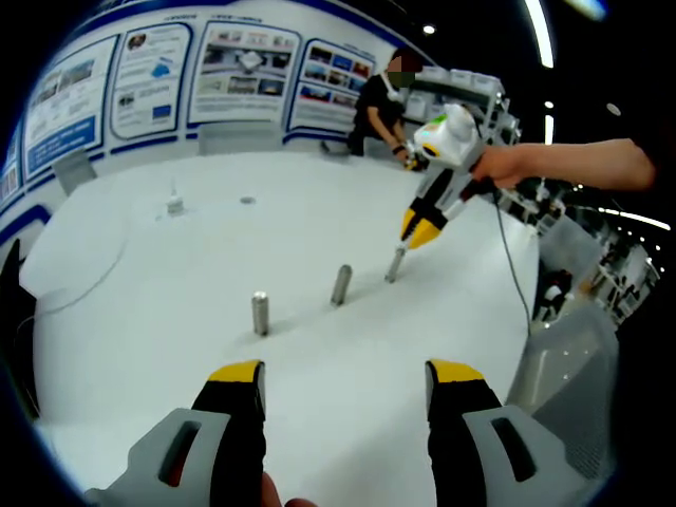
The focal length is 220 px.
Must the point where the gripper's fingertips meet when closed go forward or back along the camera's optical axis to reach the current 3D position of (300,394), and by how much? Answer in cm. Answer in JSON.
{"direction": "forward", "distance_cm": 6.2}

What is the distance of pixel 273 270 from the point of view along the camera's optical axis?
0.308 meters

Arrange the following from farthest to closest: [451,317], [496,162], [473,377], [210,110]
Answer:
[210,110], [451,317], [496,162], [473,377]

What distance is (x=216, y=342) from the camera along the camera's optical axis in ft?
0.644

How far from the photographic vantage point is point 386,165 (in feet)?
4.294

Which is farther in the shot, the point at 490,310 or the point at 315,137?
the point at 315,137

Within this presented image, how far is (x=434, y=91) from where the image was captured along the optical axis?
84.57 inches

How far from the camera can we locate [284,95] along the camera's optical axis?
1723mm

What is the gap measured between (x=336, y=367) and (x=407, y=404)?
0.085 metres

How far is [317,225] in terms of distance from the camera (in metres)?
0.447

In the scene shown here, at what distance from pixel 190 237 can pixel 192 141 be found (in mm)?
1866

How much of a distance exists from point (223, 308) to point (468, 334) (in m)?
0.336

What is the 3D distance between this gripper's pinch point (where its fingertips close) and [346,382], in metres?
0.105

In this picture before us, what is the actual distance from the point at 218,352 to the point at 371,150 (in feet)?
4.965

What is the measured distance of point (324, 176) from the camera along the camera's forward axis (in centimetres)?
75.5

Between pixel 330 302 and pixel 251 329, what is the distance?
0.106m

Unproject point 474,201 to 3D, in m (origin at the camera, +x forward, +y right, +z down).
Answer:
(1.189, 0.830, -0.358)

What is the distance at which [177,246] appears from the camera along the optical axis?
0.969 feet

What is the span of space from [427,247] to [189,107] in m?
2.098

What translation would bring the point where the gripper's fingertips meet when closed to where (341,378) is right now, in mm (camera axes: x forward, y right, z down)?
(86, -3, 61)

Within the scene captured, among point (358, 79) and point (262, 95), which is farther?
point (358, 79)

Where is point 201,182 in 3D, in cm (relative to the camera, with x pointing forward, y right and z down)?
(52.3, -40.0, -21.8)

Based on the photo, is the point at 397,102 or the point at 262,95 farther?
the point at 262,95

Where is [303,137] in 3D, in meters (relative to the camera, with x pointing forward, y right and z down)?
(2.172, -0.413, -1.317)

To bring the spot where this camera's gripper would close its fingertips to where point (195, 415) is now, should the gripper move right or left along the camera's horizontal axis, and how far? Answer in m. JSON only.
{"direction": "left", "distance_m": 0.053}

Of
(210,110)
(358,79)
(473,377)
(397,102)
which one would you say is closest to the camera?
(473,377)

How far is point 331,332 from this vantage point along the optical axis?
24.6 centimetres
